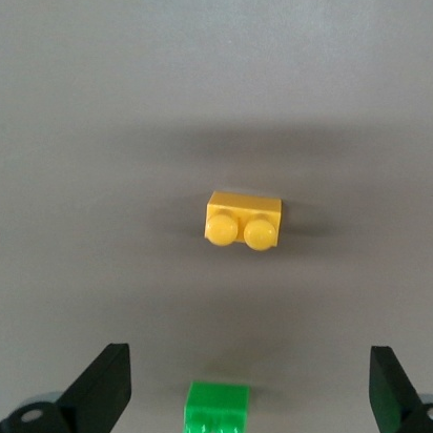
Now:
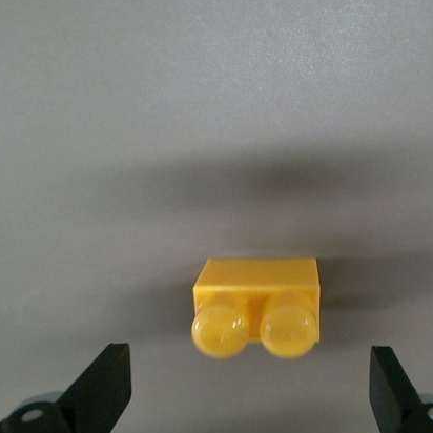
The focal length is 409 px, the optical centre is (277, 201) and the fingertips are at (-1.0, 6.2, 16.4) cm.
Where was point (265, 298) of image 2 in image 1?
[248, 216]
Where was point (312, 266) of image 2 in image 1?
[279, 202]
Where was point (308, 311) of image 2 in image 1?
[272, 225]
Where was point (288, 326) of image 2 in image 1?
[260, 232]
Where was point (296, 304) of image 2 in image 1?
[266, 221]
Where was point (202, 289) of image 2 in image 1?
[212, 206]
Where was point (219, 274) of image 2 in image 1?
[221, 200]
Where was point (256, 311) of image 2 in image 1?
[242, 223]
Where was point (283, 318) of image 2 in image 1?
[257, 228]
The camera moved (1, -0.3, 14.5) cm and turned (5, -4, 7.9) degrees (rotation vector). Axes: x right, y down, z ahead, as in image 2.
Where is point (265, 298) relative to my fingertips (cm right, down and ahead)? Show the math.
Same point in image 1: (248, 216)
Lens distortion: small
With the camera's turn undone = (248, 216) rotated by (-5, 4, -7.9) degrees = (281, 254)
Parallax in y = 254 - 298 = -44 px
Pixels from centre = 254 - 201 = 53 px
Depth = (focal length * move down - pixels from centre * move ahead) / parallax = (409 * (-0.3) - 53 * 14.5) / (-44) = (-122.7 - 768.5) / (-44) = -891.2 / (-44) = 20.3 cm
Right of the camera = (x - centre x) * depth / focal length = (265 - 277) * 20.3 / 409 = -0.6 cm
Down from the camera = (y - centre y) * depth / focal length = (298 - 201) * 20.3 / 409 = 4.8 cm
Offset = (right, down, depth) - fingertips = (-0.6, 4.8, 20.3) - (-1.0, 6.2, 16.4) = (0.4, -1.4, 3.9) cm
Would closing now pinch that exact spot? no
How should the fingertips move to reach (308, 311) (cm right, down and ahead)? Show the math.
Same point in image 1: (272, 225)
Lens distortion: small
With the camera's turn undone = (272, 225) rotated by (-5, 4, -7.9) degrees = (306, 260)
Parallax in y = 260 - 311 = -51 px
Pixels from centre = 260 - 201 = 59 px
Depth = (focal length * move down - pixels from centre * move ahead) / parallax = (409 * (-0.3) - 59 * 14.5) / (-51) = (-122.7 - 855.5) / (-51) = -978.2 / (-51) = 19.2 cm
Right of the camera = (x - centre x) * depth / focal length = (308 - 277) * 19.2 / 409 = 1.5 cm
Down from the camera = (y - centre y) * depth / focal length = (311 - 201) * 19.2 / 409 = 5.2 cm
Offset = (right, down, depth) - fingertips = (1.5, 5.2, 19.2) - (-1.0, 6.2, 16.4) = (2.5, -1.0, 2.8) cm
Would closing now pinch that exact spot? no
